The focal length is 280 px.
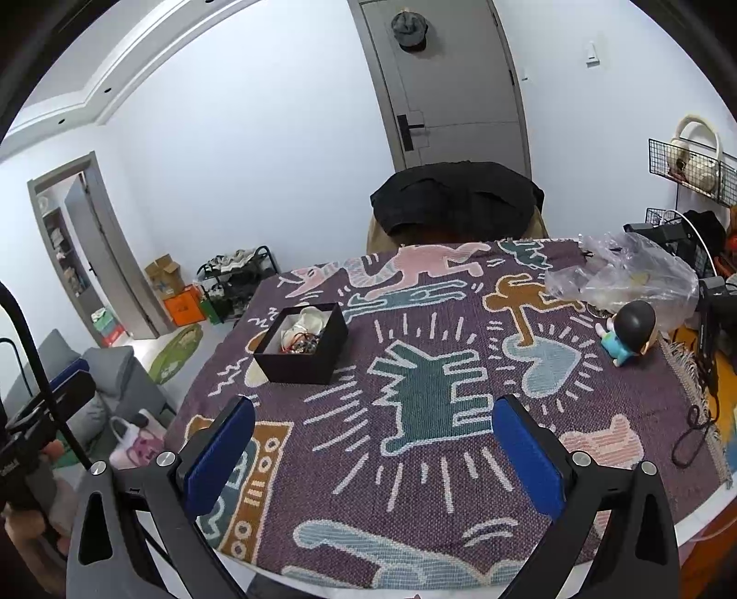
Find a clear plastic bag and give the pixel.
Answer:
(631,277)

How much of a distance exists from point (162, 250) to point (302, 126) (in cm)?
170.9

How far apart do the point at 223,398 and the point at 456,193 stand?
2.416 ft

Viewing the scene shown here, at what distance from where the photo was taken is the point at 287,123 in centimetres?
142.8

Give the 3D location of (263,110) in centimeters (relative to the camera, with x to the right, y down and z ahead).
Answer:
(-70.5, -133.1, 136.7)

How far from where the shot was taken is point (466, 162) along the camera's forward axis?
73.5 cm

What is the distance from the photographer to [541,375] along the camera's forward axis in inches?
11.77

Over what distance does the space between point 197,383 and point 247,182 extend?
1.734m

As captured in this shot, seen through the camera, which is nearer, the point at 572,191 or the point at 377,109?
the point at 572,191

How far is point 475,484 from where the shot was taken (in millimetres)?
224

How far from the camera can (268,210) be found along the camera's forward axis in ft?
5.908

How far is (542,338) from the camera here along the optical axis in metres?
0.345

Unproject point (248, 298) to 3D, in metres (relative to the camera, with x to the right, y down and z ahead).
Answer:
(-0.948, -0.145, 2.019)

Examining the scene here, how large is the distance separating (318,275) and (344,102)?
4.487 feet

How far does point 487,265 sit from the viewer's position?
533 mm

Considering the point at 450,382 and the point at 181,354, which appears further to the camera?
the point at 181,354

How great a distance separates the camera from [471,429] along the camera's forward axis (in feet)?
0.899

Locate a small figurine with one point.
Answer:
(627, 334)

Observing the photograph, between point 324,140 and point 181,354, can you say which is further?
point 181,354

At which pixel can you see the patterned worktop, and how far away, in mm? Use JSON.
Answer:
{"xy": [461, 415], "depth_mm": 292}
